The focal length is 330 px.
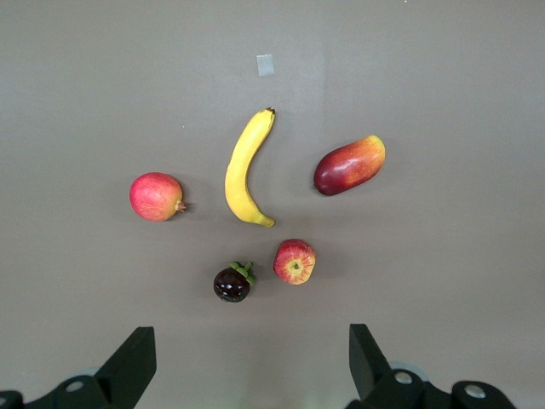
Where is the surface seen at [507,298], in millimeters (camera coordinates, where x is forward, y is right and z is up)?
(582, 412, -161)

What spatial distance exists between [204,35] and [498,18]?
44.0cm

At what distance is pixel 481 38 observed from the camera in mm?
493

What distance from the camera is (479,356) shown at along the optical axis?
1.993 feet

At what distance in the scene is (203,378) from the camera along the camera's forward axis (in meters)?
0.633

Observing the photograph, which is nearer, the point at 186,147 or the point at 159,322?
the point at 186,147

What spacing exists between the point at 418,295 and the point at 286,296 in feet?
0.770

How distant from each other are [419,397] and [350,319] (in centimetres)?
53.0

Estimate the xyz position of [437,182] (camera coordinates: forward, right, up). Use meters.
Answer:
(0.541, 0.267, 0.042)

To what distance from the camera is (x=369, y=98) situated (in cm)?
51.5

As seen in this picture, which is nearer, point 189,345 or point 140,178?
point 140,178

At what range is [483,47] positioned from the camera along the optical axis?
0.495 m

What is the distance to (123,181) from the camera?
0.552 meters

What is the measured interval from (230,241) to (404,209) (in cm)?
30.0

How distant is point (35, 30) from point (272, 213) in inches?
18.30

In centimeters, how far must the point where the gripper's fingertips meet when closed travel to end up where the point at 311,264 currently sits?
36.0

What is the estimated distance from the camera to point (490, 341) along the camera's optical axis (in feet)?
1.969

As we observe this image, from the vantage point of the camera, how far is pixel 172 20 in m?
0.497

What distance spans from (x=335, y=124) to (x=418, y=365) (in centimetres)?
47.1

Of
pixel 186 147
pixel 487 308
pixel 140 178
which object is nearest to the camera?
pixel 140 178

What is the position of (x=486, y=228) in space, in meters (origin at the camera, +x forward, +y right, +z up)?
(0.555, 0.358, -0.035)

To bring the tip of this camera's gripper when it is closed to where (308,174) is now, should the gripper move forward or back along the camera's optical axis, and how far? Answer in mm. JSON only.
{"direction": "forward", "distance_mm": 378}

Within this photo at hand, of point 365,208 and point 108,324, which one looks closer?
point 365,208

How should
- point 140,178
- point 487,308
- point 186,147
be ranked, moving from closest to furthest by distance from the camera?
point 140,178, point 186,147, point 487,308

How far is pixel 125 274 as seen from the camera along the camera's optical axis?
58.9 centimetres

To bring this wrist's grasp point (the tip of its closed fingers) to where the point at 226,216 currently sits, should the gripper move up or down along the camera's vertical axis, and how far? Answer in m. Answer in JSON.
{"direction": "up", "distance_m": 0.048}

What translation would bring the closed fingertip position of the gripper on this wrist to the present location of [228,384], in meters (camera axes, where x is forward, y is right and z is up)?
(0.470, -0.080, -0.279)
